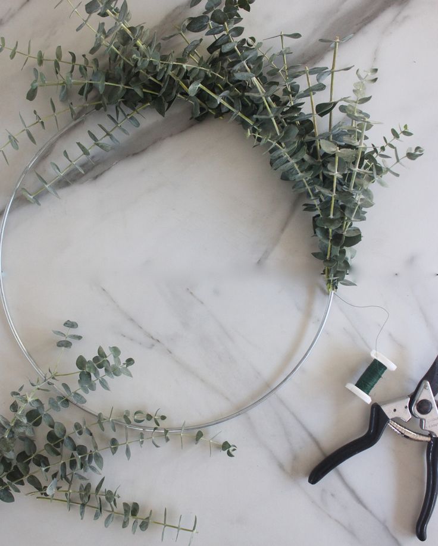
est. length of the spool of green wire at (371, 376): 49 mm
